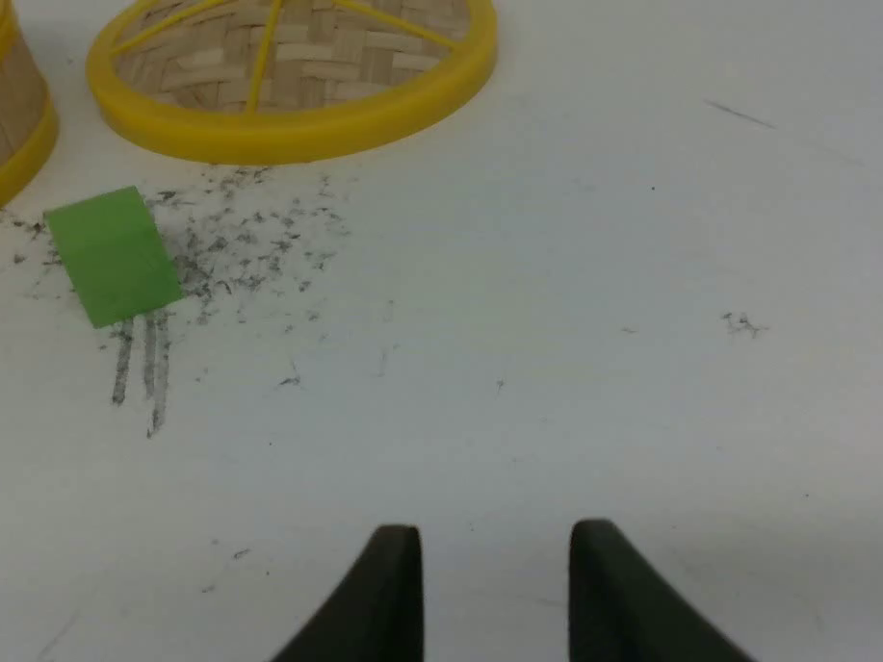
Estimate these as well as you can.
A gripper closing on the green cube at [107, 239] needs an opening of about 35 millimeters.
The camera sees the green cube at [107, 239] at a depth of 316 millimeters.
